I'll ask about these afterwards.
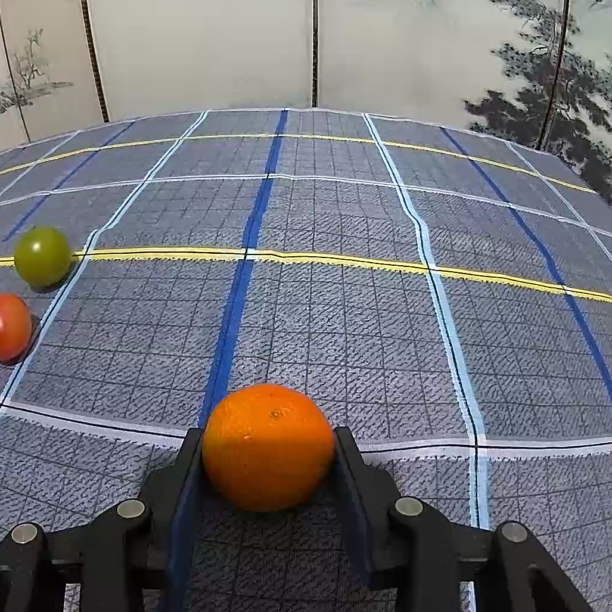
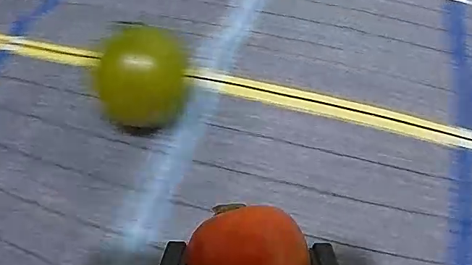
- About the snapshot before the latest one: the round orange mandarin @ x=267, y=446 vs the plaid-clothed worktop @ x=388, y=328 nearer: The round orange mandarin.
